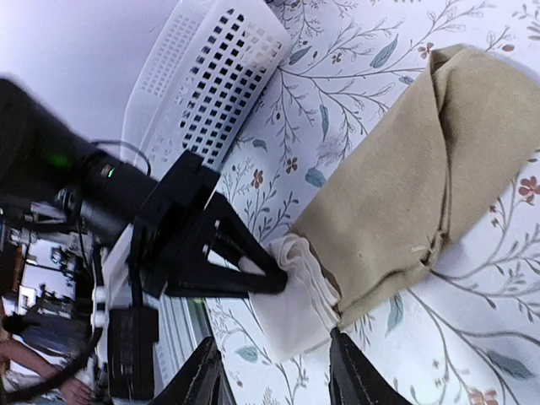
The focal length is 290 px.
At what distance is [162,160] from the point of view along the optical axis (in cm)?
26.6

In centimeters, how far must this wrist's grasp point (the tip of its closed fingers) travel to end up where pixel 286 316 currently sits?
9.2

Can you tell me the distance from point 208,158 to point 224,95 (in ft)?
0.234

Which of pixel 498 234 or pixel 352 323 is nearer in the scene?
pixel 498 234

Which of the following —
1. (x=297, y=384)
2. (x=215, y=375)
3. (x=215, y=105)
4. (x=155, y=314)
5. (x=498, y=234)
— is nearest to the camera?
(x=215, y=375)

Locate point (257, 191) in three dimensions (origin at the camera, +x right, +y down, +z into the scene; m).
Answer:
(-0.013, -0.008, 0.267)

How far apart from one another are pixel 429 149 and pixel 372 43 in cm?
12.0

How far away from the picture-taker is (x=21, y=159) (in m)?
0.091

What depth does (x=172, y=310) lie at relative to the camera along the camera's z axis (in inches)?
13.95

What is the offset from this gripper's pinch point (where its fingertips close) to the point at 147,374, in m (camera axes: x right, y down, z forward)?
(-0.062, 0.032, 0.020)

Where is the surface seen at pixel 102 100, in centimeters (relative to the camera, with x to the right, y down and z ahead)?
(-36.4, -21.5, 52.3)

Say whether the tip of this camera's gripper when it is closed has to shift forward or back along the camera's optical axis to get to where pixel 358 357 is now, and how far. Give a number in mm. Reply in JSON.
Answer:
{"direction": "back", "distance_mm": 20}

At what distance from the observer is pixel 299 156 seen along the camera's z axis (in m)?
0.234

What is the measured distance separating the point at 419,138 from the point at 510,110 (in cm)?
5.2

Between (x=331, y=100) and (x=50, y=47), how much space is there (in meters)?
0.565

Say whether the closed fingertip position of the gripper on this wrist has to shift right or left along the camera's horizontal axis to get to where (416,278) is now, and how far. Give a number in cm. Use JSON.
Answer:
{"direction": "right", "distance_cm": 7.2}

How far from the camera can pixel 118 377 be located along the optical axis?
0.106 m

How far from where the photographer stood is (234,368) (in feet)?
0.754

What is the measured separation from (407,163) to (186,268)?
0.134 metres

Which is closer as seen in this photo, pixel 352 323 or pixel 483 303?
pixel 483 303

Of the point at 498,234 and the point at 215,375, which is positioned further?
the point at 498,234

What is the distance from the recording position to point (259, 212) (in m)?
0.256

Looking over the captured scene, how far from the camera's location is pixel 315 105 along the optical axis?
0.766 feet

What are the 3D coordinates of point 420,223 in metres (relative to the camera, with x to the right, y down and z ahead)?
(0.076, 0.011, 0.133)

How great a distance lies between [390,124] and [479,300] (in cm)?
10.5

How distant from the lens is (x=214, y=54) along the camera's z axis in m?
0.231

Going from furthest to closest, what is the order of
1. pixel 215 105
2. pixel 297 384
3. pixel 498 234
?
pixel 215 105 > pixel 297 384 > pixel 498 234
